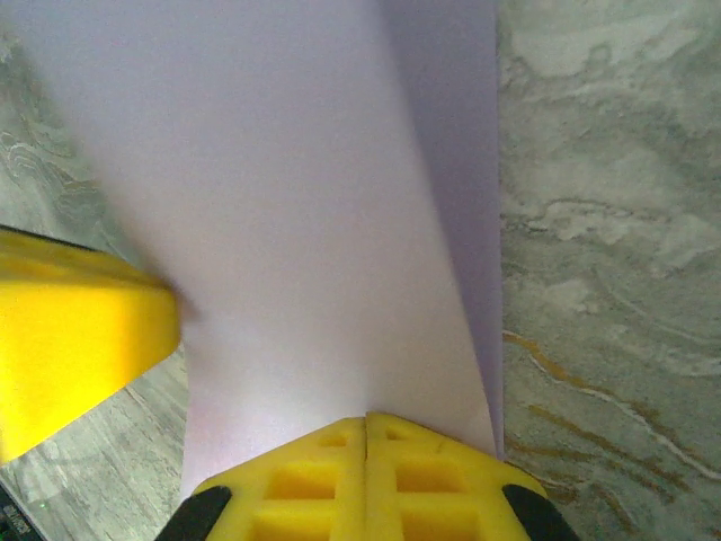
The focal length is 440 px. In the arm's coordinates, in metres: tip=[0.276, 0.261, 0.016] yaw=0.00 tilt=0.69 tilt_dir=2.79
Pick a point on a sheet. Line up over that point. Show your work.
Sheet: pixel (305, 203)
Spot straight below the gripper: (371, 434)
Offset right in the picture ~ -0.014 m
Offset up in the picture ~ 0.049 m
Picture right, in the arm's axes = (cos(yaw), sin(yaw)) = (cos(0.00), sin(0.00)) = (1.000, 0.000)
Picture up, in the arm's axes = (-sin(yaw), cos(yaw)) = (0.000, 1.000)
Move = offset right * picture right + offset up * picture up = -0.014 * (1.000, 0.000) + 0.049 * (0.000, 1.000) = (-0.014, 0.049) m
Target = tip + move = (0.276, 0.261) + (-0.014, 0.049) = (0.262, 0.310) m
Distance to move = sqrt((-0.014)**2 + 0.049**2) = 0.051 m
Already lined up (within 0.02 m)? 0.051 >= 0.02, so no
